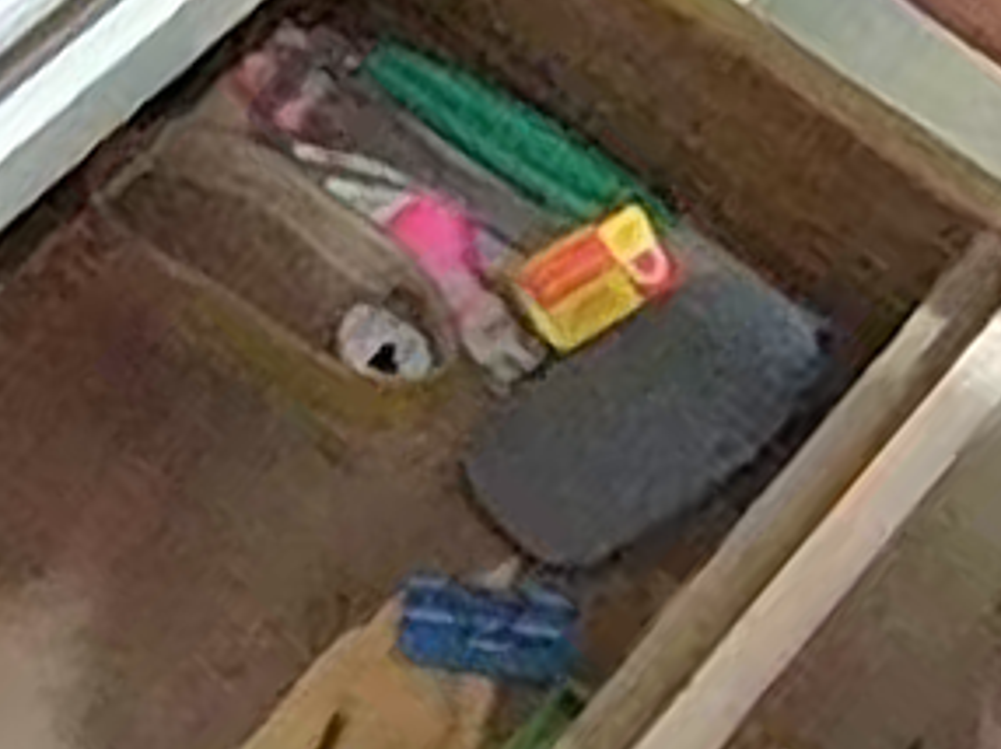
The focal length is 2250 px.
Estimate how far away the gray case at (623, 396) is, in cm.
57.1
